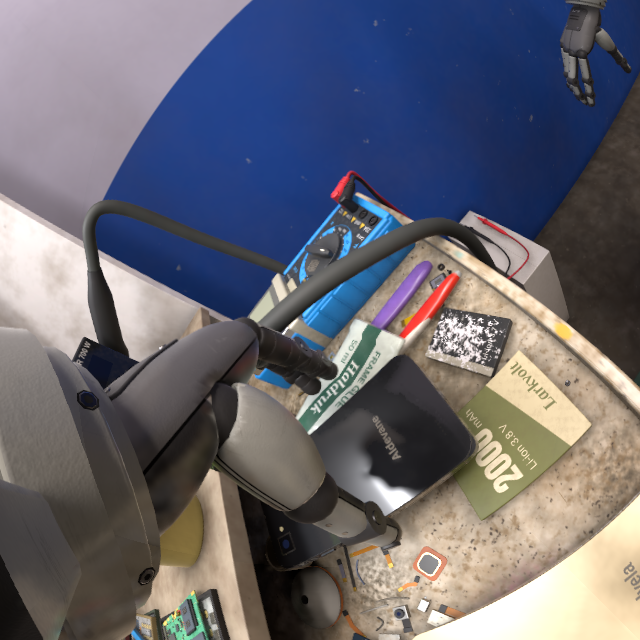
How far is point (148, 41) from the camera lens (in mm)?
314

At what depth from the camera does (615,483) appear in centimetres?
7.7

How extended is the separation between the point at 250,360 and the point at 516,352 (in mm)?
131

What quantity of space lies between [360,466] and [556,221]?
1013 mm

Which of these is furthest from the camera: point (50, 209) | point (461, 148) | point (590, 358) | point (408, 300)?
point (461, 148)

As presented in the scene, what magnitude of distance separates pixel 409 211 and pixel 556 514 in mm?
642

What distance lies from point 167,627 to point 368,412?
0.724ft

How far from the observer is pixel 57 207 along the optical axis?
411 mm

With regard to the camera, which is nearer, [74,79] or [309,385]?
[309,385]

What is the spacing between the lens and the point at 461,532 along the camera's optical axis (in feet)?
0.397

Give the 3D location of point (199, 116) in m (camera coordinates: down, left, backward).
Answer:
(-0.341, 0.202, -0.423)

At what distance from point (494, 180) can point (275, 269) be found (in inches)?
25.11

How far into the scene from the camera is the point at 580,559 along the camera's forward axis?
0.219 ft

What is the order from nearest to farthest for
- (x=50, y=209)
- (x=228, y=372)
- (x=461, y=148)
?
(x=228, y=372), (x=50, y=209), (x=461, y=148)

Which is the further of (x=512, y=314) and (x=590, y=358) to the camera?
(x=512, y=314)

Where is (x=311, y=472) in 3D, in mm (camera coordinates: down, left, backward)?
(41, 2, -79)

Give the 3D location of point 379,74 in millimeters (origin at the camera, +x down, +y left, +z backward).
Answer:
(-460, -111, -456)

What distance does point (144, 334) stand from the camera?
14.33 inches

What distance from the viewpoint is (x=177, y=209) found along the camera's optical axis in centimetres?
50.1

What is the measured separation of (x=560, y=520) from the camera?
0.089 m

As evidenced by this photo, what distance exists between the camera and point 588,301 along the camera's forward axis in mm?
609

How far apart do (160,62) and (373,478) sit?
0.614m

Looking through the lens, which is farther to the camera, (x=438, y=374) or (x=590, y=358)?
(x=438, y=374)
